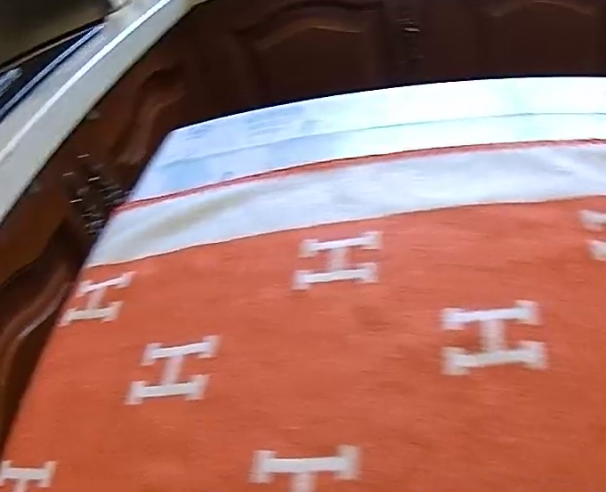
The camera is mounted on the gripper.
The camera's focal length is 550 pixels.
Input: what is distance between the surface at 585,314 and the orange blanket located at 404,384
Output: 10.0 centimeters
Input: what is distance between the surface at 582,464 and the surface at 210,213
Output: 30.6 centimeters
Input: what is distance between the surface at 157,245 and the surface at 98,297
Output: 5.8 centimeters
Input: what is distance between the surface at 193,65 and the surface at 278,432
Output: 71.6 centimeters
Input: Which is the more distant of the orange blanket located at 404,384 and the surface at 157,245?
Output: The surface at 157,245
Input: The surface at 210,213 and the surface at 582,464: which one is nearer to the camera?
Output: The surface at 582,464
